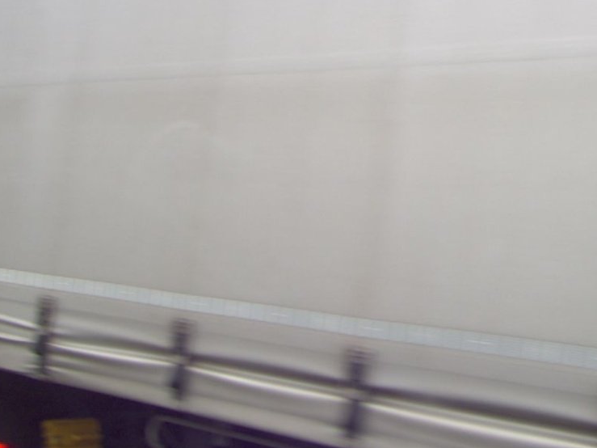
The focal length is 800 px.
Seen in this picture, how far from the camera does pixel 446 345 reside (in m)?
1.98

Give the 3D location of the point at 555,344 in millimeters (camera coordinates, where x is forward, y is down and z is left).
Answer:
(1840, 276, -610)

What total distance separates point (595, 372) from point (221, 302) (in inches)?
43.1

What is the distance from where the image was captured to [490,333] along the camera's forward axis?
195 cm

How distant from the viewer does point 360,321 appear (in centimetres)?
213

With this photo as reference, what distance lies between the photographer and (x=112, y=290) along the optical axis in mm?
2680

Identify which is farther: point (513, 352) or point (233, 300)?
point (233, 300)

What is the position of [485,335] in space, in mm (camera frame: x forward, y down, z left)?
(1948, 267, -467)

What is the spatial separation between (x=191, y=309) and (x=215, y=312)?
107mm

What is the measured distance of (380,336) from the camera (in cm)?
208

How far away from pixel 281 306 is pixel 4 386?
5.88 feet

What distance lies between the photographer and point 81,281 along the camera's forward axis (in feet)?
9.03

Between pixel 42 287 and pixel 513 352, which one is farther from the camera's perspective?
pixel 42 287

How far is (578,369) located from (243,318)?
3.21 feet

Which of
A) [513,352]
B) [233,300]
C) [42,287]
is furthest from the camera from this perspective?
[42,287]

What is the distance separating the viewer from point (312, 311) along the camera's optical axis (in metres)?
2.25

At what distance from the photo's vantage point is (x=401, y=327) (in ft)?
6.77

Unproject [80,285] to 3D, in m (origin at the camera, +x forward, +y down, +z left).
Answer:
(2.75, 0.21, 0.74)

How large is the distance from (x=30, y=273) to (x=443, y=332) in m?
1.61

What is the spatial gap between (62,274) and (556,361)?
5.63ft

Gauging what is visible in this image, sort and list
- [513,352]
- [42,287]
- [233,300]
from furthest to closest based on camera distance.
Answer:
[42,287], [233,300], [513,352]

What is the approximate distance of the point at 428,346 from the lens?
2014 millimetres
